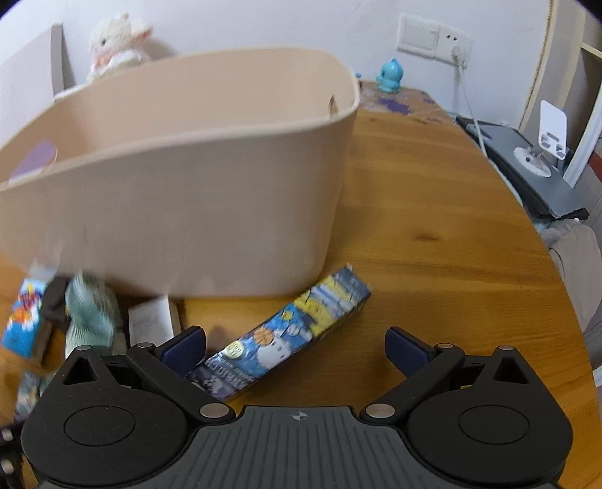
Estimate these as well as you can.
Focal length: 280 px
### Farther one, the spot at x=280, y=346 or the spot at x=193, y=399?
Probably the spot at x=280, y=346.

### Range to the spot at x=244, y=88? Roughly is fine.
I'd estimate 227 millimeters.

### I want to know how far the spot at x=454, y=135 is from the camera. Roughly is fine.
About 352 millimeters.

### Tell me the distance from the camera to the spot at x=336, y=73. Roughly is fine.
164 millimeters.

